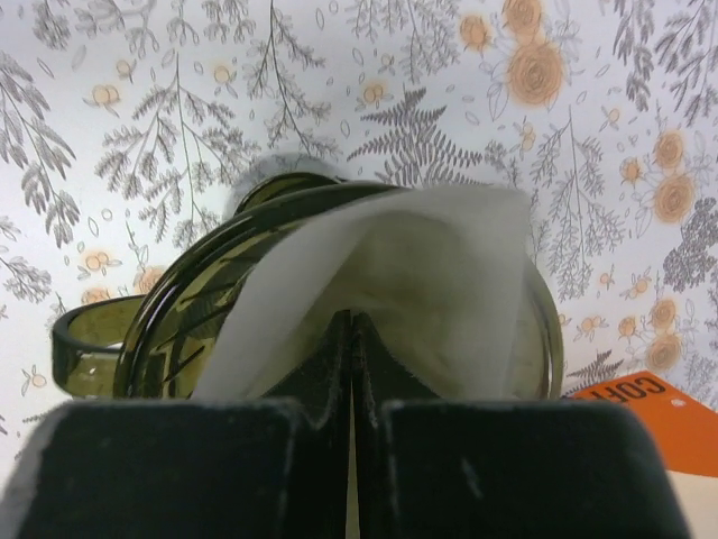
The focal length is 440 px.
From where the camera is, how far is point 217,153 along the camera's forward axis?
27.5 centimetres

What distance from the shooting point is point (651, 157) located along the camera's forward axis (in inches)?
13.94

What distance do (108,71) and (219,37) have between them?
66 millimetres

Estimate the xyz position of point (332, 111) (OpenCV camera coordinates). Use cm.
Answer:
(-1.6, -10.4, 28.6)

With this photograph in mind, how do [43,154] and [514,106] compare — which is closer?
[43,154]

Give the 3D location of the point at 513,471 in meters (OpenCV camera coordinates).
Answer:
(0.011, 0.014, 0.031)

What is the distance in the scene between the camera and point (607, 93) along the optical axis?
0.330m

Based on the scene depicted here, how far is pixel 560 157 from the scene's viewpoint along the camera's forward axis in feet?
1.096

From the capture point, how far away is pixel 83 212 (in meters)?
0.265

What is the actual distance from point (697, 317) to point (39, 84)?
0.547 metres

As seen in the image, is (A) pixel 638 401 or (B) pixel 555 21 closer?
(B) pixel 555 21

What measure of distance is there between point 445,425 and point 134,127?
28.4 centimetres

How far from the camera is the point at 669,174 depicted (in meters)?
0.362

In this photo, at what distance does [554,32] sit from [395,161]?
147 mm

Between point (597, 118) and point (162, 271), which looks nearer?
point (162, 271)

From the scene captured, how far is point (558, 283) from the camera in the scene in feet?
1.191

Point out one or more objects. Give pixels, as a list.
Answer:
- dripper (168,326)
- white coffee filter (449,270)

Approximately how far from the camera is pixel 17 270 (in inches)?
10.40
